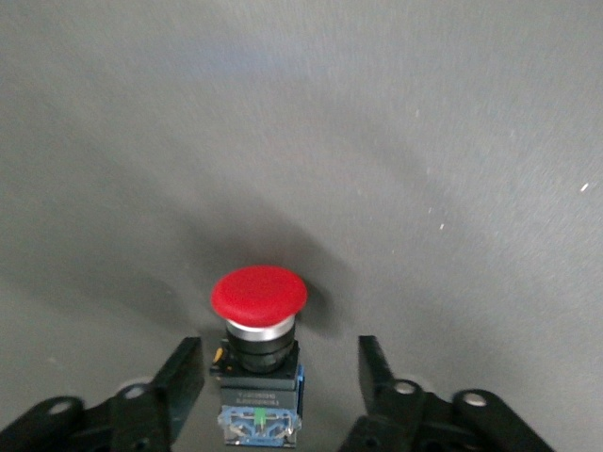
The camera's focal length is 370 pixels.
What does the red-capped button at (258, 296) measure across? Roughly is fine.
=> 4 cm
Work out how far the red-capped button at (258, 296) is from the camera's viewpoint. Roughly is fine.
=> 14 cm
